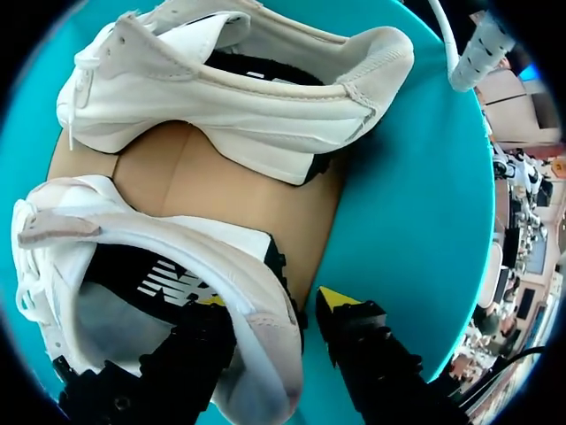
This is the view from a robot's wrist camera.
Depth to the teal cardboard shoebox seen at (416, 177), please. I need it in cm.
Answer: Around 8.6 cm.
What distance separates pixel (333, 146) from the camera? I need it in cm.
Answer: 9.9 cm.
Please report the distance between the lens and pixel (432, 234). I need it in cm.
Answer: Close to 6.9 cm.
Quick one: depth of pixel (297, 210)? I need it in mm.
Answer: About 158 mm from the camera.
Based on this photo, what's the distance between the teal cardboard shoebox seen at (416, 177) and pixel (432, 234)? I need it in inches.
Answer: Roughly 1.4 in in a straight line.
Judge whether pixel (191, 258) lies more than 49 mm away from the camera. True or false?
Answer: True
